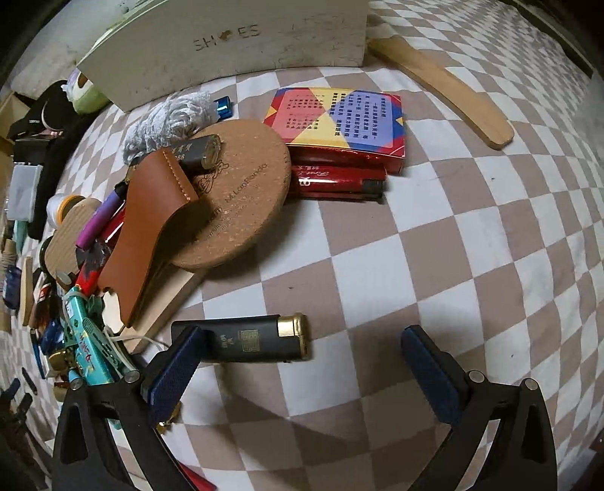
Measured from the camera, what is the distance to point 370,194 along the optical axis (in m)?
0.120

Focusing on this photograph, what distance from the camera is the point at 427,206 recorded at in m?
0.118

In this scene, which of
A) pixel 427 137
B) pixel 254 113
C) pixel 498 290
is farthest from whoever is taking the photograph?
pixel 254 113

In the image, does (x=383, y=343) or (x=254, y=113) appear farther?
(x=254, y=113)

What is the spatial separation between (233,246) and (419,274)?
0.309 ft

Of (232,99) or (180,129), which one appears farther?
(232,99)

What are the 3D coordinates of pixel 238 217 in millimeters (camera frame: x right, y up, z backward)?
(-32, 20, -107)

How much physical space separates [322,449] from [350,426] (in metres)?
0.022

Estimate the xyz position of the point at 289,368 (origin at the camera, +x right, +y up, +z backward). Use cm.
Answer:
(-0.8, -5.6, -11.1)

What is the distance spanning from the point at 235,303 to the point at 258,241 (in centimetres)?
3.7

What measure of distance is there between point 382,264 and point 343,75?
0.166 metres

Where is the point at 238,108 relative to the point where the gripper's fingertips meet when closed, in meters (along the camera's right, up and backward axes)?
(-0.055, 0.160, -0.026)

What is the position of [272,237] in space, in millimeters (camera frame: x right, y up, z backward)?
(-18, 12, -127)

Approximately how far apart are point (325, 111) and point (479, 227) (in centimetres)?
11.6

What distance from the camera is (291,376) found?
11.0 centimetres

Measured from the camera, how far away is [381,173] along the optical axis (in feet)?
0.383

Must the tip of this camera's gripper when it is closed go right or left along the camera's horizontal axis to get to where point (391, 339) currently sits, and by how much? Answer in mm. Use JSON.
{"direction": "right", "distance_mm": 43}

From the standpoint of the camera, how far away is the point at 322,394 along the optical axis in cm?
10.5

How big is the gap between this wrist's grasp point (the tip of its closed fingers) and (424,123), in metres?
0.158

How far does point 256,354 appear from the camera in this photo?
0.106m

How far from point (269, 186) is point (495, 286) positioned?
13.8 centimetres

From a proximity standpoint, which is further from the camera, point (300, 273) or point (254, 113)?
point (254, 113)

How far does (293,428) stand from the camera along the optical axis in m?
0.103

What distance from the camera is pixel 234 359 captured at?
10.9cm

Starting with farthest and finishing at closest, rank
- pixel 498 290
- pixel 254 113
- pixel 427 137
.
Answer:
pixel 254 113 > pixel 427 137 > pixel 498 290

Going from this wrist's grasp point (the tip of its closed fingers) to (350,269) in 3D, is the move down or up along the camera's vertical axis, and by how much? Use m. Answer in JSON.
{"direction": "up", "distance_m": 0.032}

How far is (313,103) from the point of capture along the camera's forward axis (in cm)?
12.4
